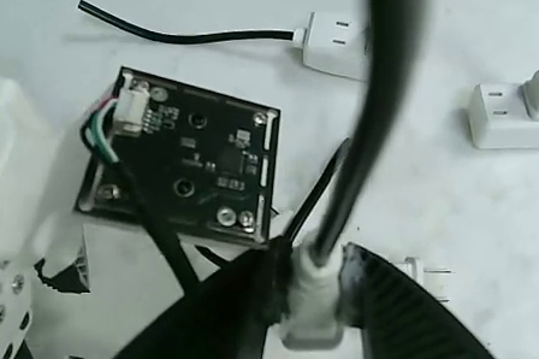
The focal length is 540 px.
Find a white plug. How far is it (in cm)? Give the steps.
Pixel: (332, 42)
Edge pixels: (327, 72), (338, 14)
Size in the image = sqrt((338 - 327)^2 + (72 - 14)^2) = 59 px
Actual size: about 3.1 cm
Depth = focal length * actual size / size in the image = 540 * 3.1 / 59 = 28.4 cm
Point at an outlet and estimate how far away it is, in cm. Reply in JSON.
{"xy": [503, 124], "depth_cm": 25.8}
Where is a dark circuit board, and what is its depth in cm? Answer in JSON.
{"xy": [199, 151], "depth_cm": 16.6}
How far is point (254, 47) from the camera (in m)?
0.311
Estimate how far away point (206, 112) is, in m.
0.171
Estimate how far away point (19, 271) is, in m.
0.149
